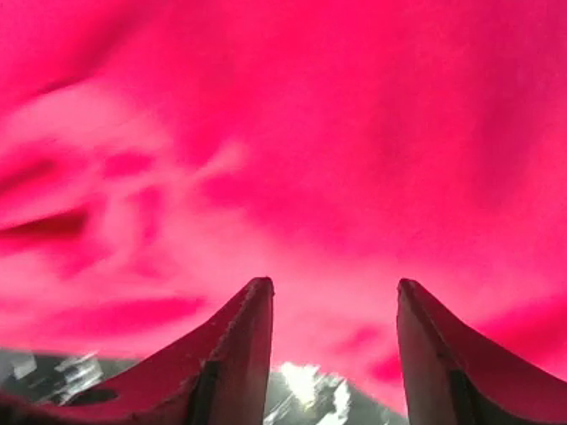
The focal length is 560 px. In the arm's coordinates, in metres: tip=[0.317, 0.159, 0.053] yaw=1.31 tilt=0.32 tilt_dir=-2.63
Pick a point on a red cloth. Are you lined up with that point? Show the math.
Red cloth: pixel (166, 88)
Spot straight below the gripper: (357, 215)
Gap right in the image: about -0.060 m
Gap up in the image: about 0.036 m
Image right, in the arm's axes = (cos(yaw), sin(yaw)) = (cos(1.31), sin(1.31)) = (0.258, 0.966)
Image up, in the arm's axes = (-sin(yaw), cos(yaw)) = (-0.966, 0.258)
Move = gap right * image right + gap up * image up = -0.060 * (0.258, 0.966) + 0.036 * (-0.966, 0.258) = (-0.050, -0.049) m
New position = tip + move = (0.317, 0.159) + (-0.050, -0.049) = (0.267, 0.110) m
Distance to move = sqrt((-0.050)^2 + (-0.049)^2) = 0.070 m
Lined up (within 0.02 m)? 0.070 >= 0.02, so no
